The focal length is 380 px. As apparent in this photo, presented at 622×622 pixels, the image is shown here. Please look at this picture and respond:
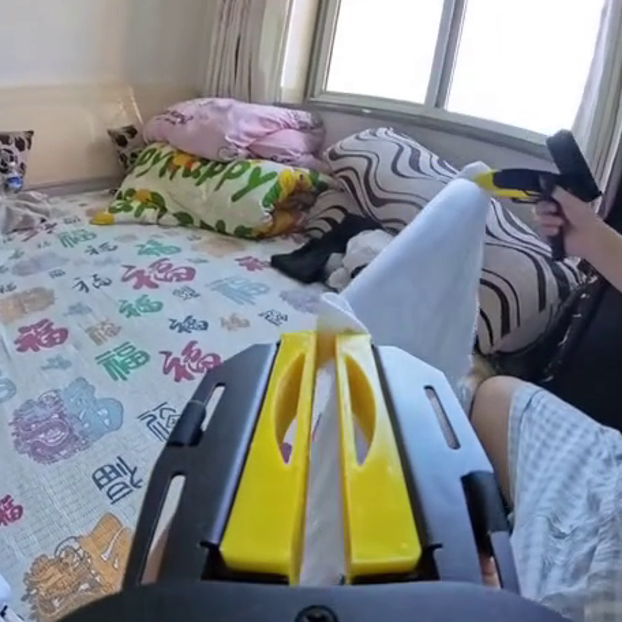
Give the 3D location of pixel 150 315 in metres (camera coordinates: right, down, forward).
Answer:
(-0.385, 0.009, 0.874)

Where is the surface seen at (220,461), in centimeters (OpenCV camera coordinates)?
(-2.0, 3.2, 7.7)

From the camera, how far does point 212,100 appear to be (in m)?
1.727

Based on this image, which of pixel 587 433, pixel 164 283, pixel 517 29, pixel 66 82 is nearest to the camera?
pixel 587 433

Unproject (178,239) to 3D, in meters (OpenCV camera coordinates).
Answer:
(-0.504, -0.272, 1.390)

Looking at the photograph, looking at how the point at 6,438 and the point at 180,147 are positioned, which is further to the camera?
the point at 180,147

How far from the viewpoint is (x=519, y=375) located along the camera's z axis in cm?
86.3

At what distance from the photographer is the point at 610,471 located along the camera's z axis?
398 millimetres

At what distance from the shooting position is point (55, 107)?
1673 mm

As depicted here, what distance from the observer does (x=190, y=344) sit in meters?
0.798

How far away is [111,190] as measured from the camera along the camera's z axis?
6.273 feet

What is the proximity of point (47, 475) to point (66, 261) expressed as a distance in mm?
867

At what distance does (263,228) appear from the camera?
1.454 m

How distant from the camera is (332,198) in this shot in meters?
1.545

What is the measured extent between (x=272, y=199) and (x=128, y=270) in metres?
0.609

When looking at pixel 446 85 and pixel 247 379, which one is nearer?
pixel 247 379

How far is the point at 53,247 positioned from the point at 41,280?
29.4 centimetres

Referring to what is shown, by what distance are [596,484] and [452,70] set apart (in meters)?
1.769

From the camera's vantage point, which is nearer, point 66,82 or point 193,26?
point 66,82

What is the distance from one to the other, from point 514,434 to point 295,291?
0.703m

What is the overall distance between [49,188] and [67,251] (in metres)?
0.907

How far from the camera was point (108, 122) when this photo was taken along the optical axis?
1.931m

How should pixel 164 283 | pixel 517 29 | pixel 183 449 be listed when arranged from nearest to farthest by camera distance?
pixel 183 449
pixel 164 283
pixel 517 29
